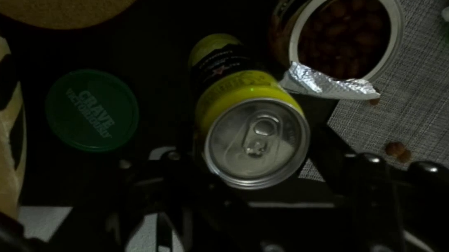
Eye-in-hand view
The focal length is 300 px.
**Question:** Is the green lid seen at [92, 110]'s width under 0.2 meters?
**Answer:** Yep

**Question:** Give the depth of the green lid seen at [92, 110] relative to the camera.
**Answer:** 29.0 centimeters, roughly.

